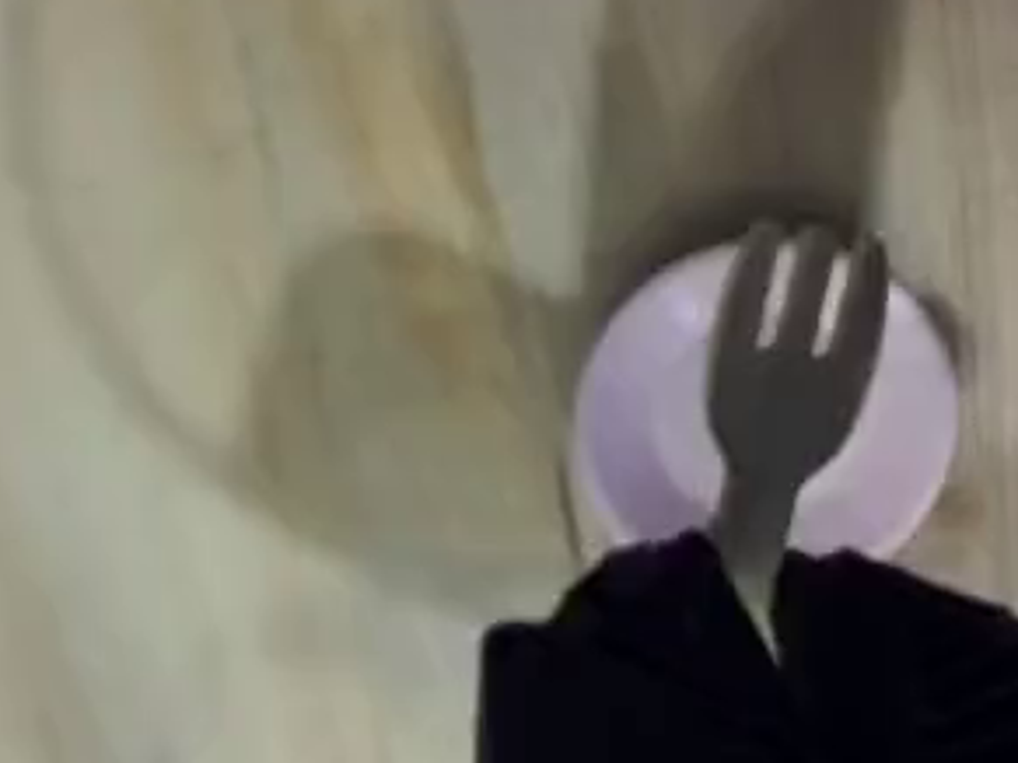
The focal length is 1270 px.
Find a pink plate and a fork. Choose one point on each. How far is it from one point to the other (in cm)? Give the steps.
Pink plate: pixel (883, 442), depth ≈ 27.3 cm
Fork: pixel (785, 365), depth ≈ 19.3 cm
Gap across the image ≈ 4.3 cm
Depth gap = 27.3 - 19.3 = 8.0 cm
Distance = sqrt(gap across the image^2 + depth gap^2) = sqrt(4.3^2 + 8.0^2) = 9.1 cm
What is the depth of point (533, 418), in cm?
29.0
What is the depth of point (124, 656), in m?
0.32
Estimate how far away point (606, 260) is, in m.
0.28
